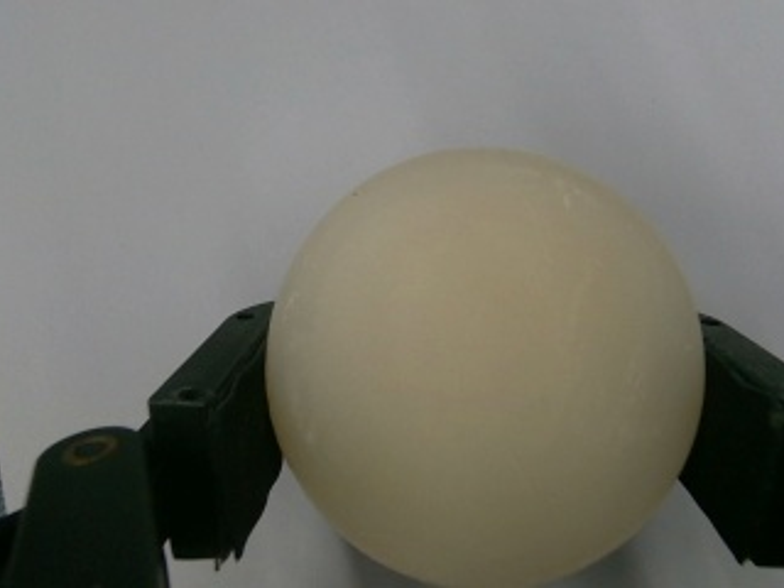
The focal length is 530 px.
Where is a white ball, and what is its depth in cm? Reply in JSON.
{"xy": [486, 363], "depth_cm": 6.5}
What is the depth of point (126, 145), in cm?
13.0
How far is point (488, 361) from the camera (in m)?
0.065
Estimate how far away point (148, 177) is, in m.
0.128
